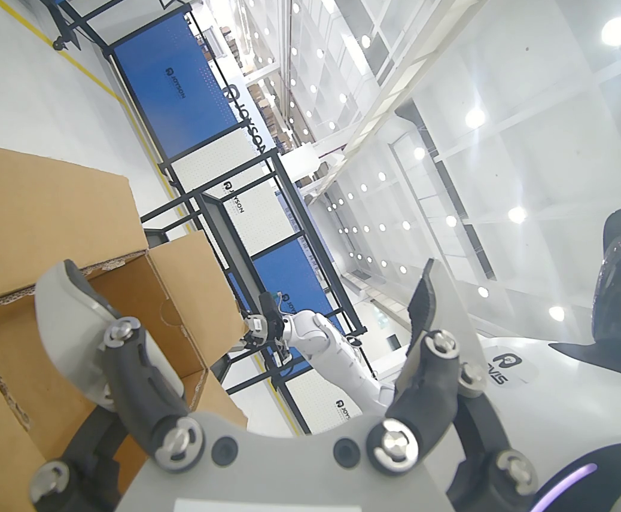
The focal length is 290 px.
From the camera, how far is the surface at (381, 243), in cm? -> 767
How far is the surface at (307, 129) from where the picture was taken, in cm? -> 690
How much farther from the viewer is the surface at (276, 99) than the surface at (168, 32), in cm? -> 365
